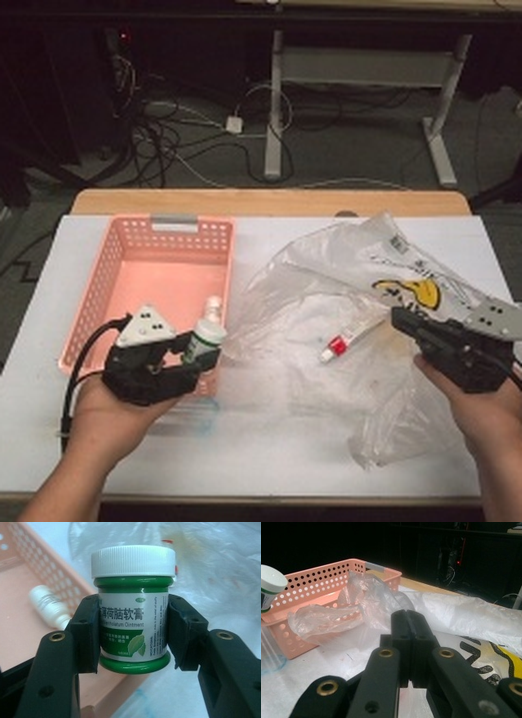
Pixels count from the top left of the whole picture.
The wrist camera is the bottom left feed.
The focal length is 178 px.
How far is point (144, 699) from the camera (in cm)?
18.6
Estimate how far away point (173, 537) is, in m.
0.36
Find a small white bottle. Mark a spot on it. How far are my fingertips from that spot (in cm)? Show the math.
Where the fingertips would meet: pixel (130, 612), depth ≈ 10.8 cm
Small white bottle: pixel (47, 605), depth ≈ 20.3 cm
Ahead = object depth - fingertip depth = 20.3 - 10.8 = 9.5 cm
Right of the fingertips ≈ -9.1 cm
Down from the fingertips ≈ -1.2 cm
Straight-line distance = sqrt(ahead^2 + right^2 + down^2) = sqrt(9.5^2 + (-9.1)^2 + (-1.2)^2) = 13.2 cm
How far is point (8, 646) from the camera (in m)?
0.20
